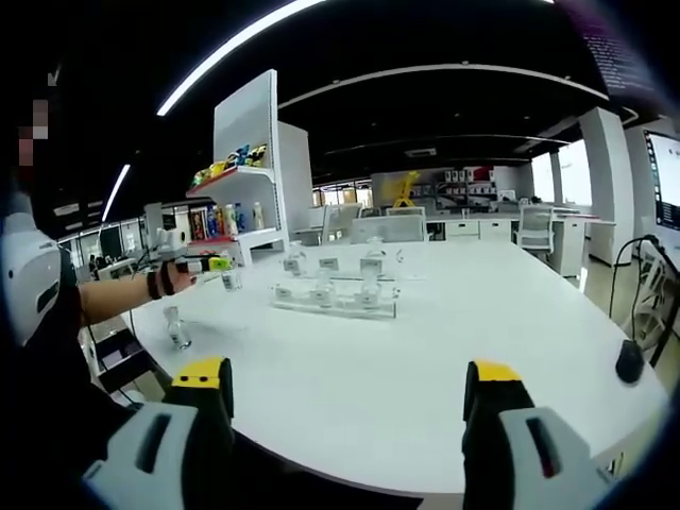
Depth reading at the lone small bottle at 175,327? [millimetres] -> 351 millimeters
Depth reading at point 412,155? [millimetres] -> 5368 millimeters
Depth reading at point 336,352? [millimetres] -> 356 millimeters
Depth reading at point 490,381? [millimetres] -> 75 millimeters
